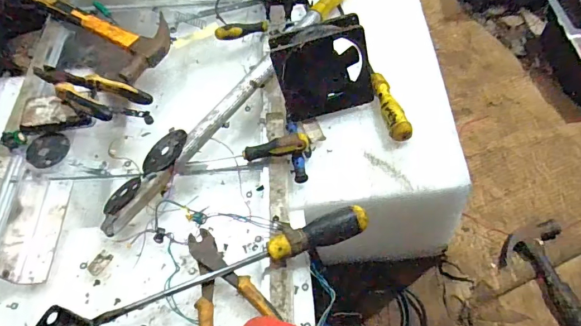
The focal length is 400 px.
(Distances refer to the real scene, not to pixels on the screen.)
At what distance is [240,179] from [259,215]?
0.058 meters

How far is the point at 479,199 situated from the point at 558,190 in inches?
6.12

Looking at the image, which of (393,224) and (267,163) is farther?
(393,224)

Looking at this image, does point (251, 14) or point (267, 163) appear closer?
point (267, 163)

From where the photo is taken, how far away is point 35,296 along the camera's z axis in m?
0.453

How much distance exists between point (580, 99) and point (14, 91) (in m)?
1.082

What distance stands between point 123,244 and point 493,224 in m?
0.644

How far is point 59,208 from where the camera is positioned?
1.657 feet

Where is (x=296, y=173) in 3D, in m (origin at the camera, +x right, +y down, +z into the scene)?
(0.008, 0.014, 0.528)

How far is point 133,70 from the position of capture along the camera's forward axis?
1.970ft

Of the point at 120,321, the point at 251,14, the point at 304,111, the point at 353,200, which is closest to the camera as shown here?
the point at 120,321

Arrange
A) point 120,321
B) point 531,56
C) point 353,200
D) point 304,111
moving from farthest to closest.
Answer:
point 531,56 > point 304,111 > point 353,200 > point 120,321

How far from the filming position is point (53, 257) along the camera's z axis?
1.555 ft

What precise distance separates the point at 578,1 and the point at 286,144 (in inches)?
29.44

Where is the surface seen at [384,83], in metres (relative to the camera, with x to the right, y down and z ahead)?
(0.130, -0.110, 0.558)

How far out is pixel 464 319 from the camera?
0.683 meters

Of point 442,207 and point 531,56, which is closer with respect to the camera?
point 442,207

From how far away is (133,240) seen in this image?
477 millimetres

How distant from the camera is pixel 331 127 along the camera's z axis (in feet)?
1.850

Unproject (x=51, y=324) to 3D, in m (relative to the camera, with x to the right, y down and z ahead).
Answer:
(-0.250, 0.168, 0.423)

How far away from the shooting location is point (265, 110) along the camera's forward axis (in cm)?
57.8

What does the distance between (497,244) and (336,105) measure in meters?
0.423

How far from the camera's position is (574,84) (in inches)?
34.85
